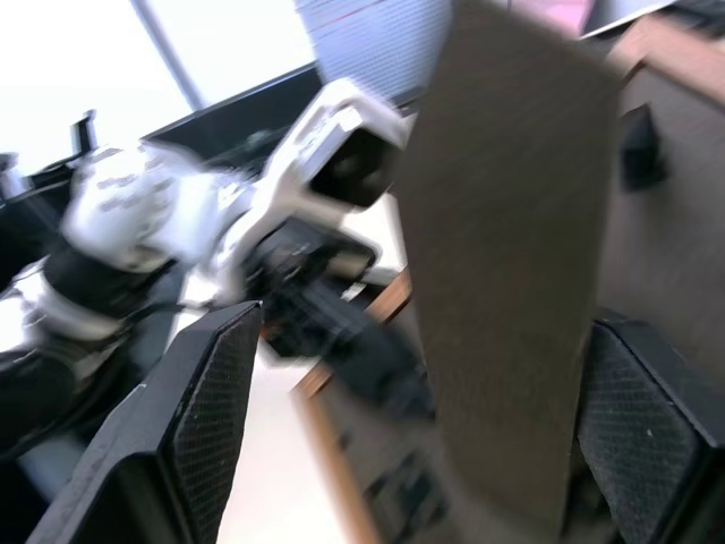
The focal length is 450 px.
farther item, point (47,370) vs the fold-out stand at (504,251) ... Point (47,370).
point (428,351) observed depth ... 9.5 cm.
distance camera to point (143,156) ... 23.3 cm.
